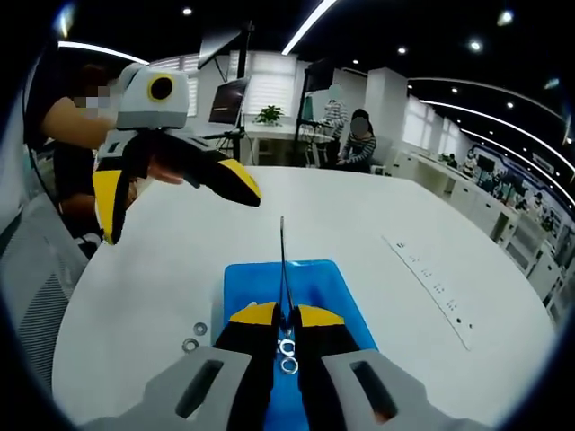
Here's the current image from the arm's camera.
What's the depth to the point at (291, 352)? Answer in a sentence.
It's about 15.1cm away.
Where along the depth axis is the point at (156, 167), counting from the camera? Answer in a sentence.
It's 15.8cm away.
how much deeper in the frame is the point at (401, 168) than the point at (270, 242)
Tell me briefly.
Approximately 234.9cm.
At what distance from the camera does the point at (331, 267) appear? Answer in a sentence.
The point at (331, 267) sits about 20.2cm away.
The point at (414, 304) — depth? Answer in a sentence.
The depth is 21.0cm.
How far away does the point at (166, 269) sit from the point where this was shot? Tell me briefly.
Maybe 22.0cm.
I'm wondering how far the point at (414, 304) is from the point at (166, 269). Tell me briefly.
Estimated: 35.8cm.
